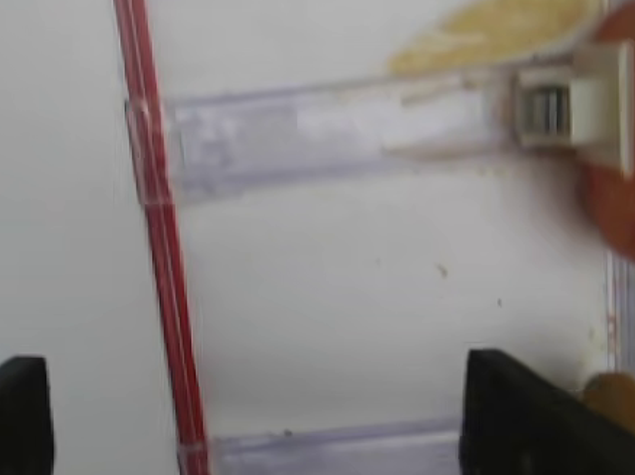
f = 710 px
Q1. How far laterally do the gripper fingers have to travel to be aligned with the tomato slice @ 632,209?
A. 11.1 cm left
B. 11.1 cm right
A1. B. 11.1 cm right

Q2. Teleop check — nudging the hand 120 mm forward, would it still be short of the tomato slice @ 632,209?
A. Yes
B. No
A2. B. No

